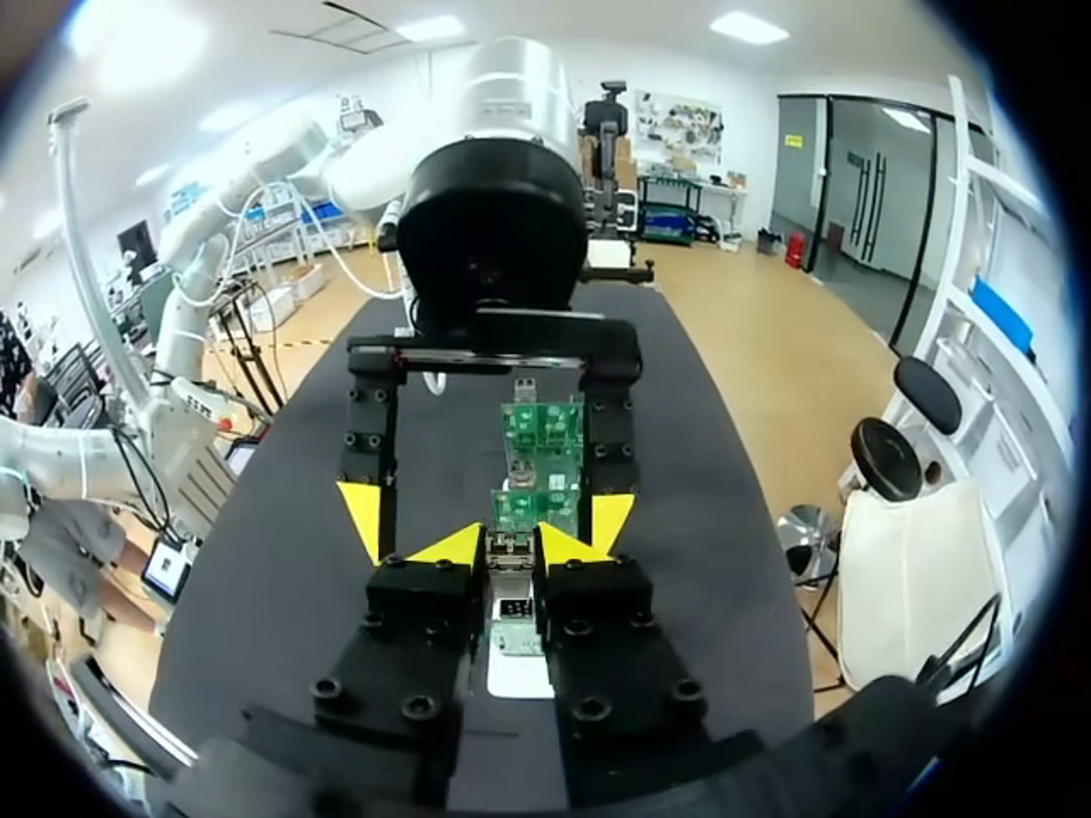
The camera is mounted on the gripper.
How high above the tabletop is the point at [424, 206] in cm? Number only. 29.7
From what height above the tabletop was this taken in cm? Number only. 31.3
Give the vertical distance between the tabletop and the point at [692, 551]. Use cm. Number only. 0.0
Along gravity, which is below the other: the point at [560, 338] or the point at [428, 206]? point at [560, 338]
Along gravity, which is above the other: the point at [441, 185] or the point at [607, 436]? point at [441, 185]
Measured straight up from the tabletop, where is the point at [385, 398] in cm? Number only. 21.7
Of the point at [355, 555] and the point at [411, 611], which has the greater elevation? point at [411, 611]
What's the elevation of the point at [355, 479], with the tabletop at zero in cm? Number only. 20.0
